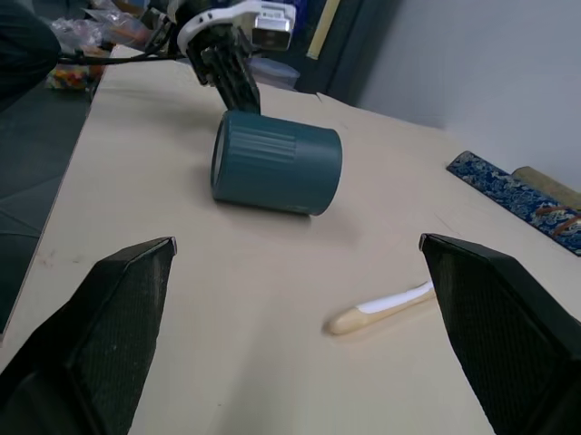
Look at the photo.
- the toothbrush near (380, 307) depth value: 25 cm.
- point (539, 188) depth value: 69 cm.
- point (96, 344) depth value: 6 cm.
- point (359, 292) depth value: 27 cm.
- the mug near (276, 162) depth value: 28 cm.
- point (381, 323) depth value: 25 cm.
